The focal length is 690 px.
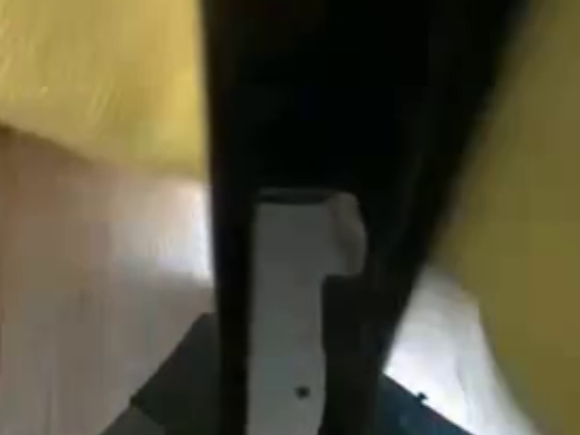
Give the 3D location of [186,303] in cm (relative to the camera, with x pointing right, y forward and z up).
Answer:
(-2.9, 18.4, -2.3)

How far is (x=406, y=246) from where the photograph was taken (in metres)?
0.058

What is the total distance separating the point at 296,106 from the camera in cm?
5.0

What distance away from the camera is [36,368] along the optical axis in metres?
0.143

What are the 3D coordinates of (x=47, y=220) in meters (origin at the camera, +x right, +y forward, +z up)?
(-0.059, 0.161, -0.001)

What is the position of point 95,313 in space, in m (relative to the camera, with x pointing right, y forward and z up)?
(-0.047, 0.160, -0.023)

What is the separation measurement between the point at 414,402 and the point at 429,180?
32mm

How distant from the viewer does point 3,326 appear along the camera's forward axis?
0.461 feet

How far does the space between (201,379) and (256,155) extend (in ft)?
0.125

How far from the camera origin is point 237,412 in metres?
0.067

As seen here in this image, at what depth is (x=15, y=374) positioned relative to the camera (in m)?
0.138

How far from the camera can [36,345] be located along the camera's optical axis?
0.145 m

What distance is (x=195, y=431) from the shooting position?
68mm

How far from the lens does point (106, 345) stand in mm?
159
